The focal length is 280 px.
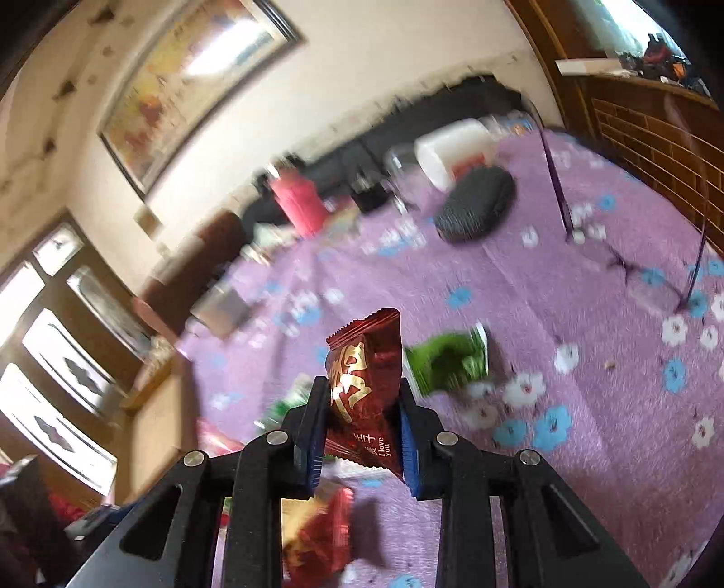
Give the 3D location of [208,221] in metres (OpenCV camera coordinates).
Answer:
(-1.038, -0.628, 1.667)

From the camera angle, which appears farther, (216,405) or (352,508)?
(216,405)

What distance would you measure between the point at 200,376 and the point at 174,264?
1.288 meters

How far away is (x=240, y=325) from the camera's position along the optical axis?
1.404ft

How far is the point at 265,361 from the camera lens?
312mm

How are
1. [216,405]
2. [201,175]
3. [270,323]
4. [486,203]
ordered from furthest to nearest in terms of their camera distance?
1. [201,175]
2. [270,323]
3. [216,405]
4. [486,203]

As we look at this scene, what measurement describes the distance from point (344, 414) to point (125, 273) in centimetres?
379.1

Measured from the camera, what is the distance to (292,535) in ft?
0.425

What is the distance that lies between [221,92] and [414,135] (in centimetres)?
128.4

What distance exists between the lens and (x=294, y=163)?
1.489 metres

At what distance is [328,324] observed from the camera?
0.298 meters

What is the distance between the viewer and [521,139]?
0.383m

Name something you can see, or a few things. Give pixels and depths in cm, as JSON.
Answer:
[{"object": "dark red packet", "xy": [366, 385], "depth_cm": 9.7}]

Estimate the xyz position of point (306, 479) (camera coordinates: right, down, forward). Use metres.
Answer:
(-0.015, 0.047, 0.067)

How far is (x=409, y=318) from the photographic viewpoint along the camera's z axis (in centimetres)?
24.3

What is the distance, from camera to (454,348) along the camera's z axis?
0.161 meters

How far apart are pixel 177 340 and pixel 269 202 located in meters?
0.970

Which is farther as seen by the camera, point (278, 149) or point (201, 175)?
point (201, 175)
